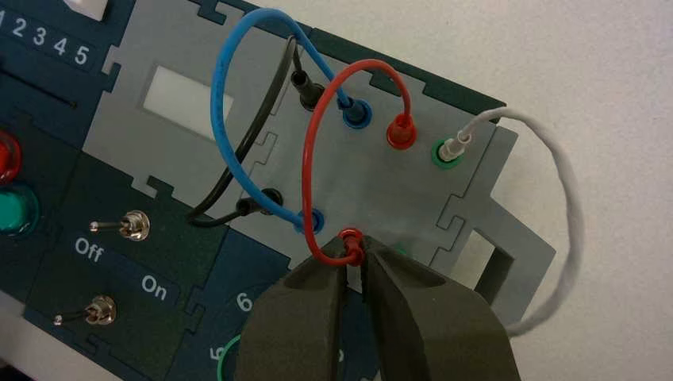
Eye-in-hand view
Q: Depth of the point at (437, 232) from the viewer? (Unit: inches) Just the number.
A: 6.2
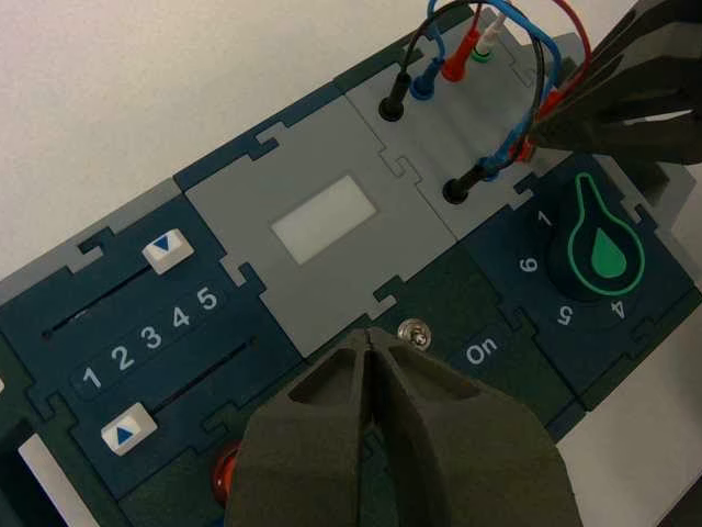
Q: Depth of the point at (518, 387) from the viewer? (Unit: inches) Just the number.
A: 9.4
